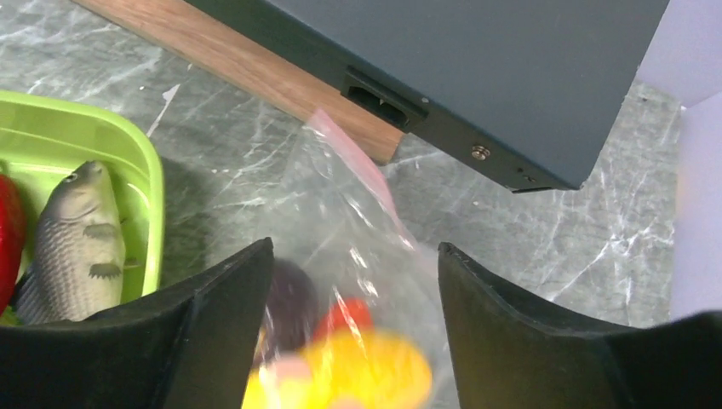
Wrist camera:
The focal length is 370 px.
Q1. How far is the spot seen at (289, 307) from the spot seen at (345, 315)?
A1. About 5.1 cm apart.

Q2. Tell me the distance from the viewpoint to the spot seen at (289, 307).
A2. About 33.4 cm from the camera.

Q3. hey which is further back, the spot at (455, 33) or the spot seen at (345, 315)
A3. The spot seen at (345, 315) is further away.

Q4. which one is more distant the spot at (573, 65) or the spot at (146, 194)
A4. That would be the spot at (146, 194).

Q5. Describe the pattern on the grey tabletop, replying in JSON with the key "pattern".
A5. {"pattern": "marble-like, with pale veins"}

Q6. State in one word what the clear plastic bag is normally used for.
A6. Storage

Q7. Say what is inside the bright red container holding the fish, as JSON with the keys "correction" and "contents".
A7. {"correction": "The container holding the fish is lime green, not red", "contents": ["fish", "red object, partly visible"]}

